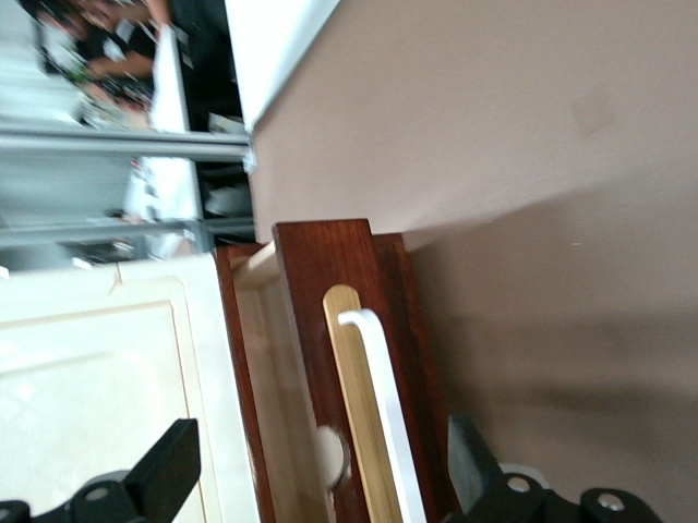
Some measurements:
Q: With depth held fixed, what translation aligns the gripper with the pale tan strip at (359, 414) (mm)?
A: right 17, down 60
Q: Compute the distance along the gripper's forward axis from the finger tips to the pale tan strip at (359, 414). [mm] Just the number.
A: 100
